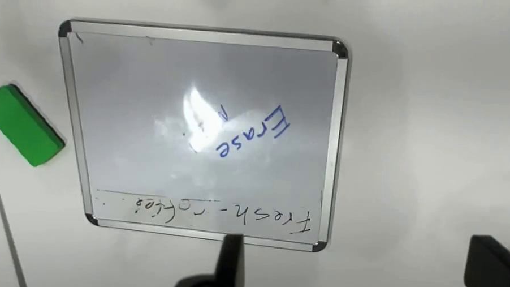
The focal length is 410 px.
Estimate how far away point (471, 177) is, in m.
0.53
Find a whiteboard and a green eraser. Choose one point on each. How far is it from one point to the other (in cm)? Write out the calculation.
Whiteboard: at (206, 107), depth ~ 53.6 cm
Green eraser: at (7, 107), depth ~ 55.5 cm
Gap across the image ~ 26.8 cm
Depth gap = 55.5 - 53.6 = 1.9 cm
Total distance = sqrt(gap across the image**2 + depth gap**2) = sqrt(26.8**2 + 1.9**2) = 26.9 cm
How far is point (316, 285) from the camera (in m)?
0.63
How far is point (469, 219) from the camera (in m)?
0.56
